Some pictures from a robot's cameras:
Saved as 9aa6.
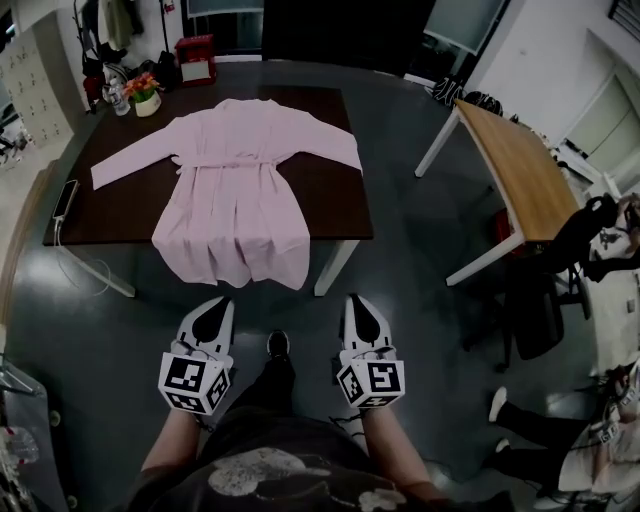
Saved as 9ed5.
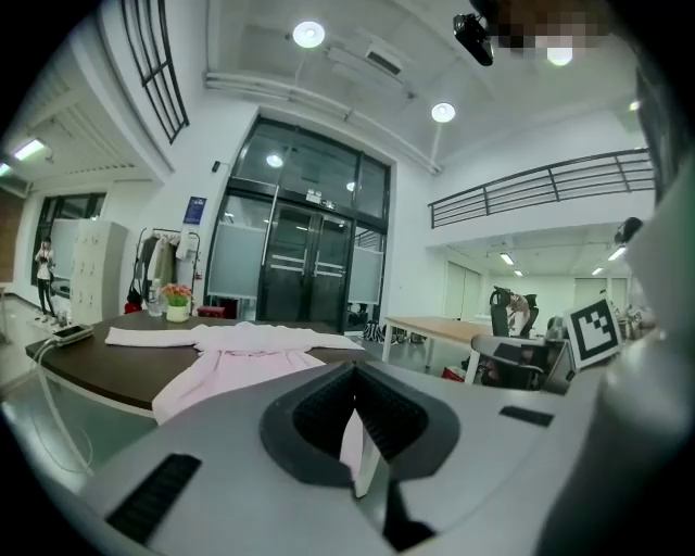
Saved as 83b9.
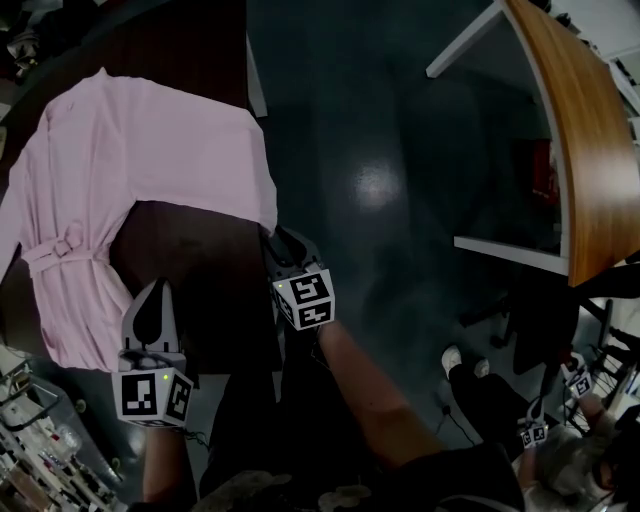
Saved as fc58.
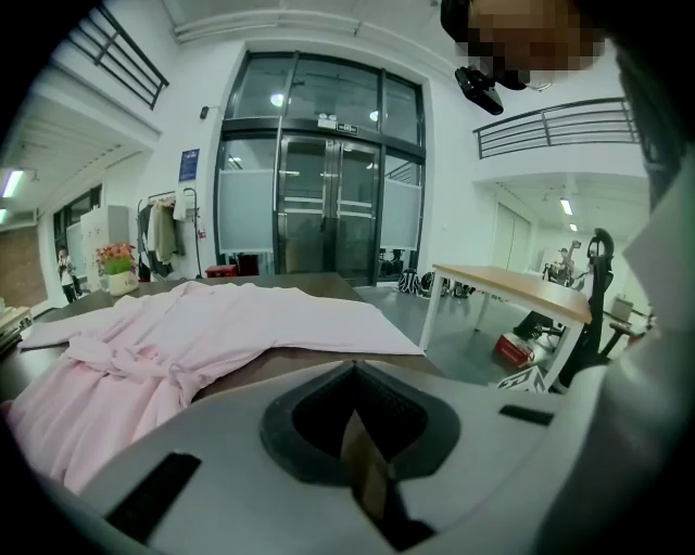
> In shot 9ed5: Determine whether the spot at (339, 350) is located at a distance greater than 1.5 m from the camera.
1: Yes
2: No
2
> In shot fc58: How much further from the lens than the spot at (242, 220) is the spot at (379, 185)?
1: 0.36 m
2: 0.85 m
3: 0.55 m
1
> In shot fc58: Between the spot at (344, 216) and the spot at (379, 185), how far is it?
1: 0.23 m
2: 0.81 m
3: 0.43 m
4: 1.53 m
2
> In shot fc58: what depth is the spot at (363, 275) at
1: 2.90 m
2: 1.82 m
1
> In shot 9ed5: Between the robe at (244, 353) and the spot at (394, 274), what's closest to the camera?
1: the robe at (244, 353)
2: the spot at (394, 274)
1
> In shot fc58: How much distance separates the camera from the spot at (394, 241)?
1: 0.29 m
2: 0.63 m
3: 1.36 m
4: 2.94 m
4
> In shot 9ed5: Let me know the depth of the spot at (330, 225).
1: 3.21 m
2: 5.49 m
1
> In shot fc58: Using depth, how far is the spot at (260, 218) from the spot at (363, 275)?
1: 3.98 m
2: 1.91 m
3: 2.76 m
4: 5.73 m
2
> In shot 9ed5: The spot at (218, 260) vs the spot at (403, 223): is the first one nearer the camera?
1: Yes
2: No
1
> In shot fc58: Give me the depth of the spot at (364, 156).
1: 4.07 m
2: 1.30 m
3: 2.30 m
3
